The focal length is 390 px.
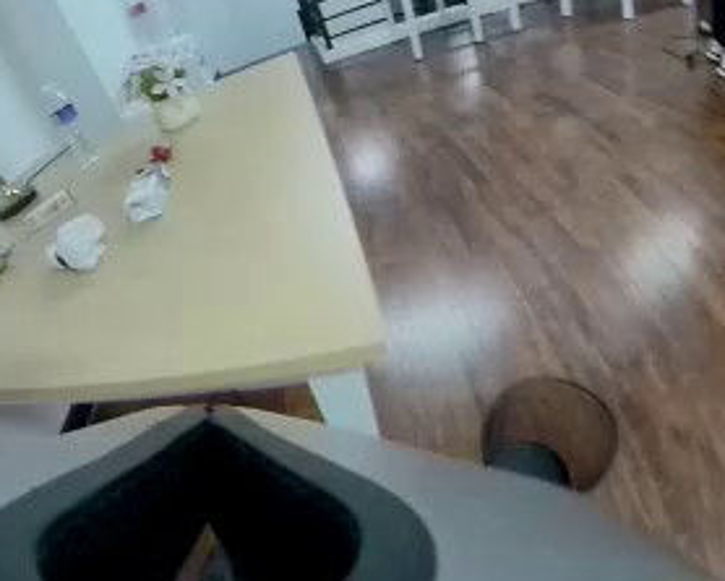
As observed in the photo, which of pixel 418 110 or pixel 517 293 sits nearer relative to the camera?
pixel 517 293

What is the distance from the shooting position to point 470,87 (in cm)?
224.9

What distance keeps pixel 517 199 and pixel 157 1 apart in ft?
6.52

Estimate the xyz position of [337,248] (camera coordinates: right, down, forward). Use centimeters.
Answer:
(-2.3, -4.0, 38.6)

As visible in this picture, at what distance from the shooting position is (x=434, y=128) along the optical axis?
6.589 feet

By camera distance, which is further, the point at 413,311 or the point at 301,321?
the point at 413,311

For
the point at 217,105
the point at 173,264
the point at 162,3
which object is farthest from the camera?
the point at 162,3

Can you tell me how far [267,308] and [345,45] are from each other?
371.1 centimetres

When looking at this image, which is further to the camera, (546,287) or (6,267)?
(546,287)

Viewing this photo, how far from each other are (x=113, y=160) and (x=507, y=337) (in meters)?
1.13

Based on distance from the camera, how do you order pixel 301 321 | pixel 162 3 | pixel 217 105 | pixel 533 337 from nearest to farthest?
pixel 301 321, pixel 217 105, pixel 533 337, pixel 162 3

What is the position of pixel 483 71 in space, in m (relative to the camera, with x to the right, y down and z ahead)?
(0.847, -1.330, 2.359)

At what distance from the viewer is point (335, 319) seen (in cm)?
32.8

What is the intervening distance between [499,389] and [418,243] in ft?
2.00

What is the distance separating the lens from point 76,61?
1.06m

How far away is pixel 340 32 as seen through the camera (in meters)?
3.40

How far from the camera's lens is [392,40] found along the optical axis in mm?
3289

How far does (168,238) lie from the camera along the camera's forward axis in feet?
1.51

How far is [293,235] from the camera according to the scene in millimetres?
413

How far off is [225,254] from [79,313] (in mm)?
196

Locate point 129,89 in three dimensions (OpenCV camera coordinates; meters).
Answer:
(-0.486, -0.438, 0.672)

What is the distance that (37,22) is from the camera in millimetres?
904

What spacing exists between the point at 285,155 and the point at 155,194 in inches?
8.08
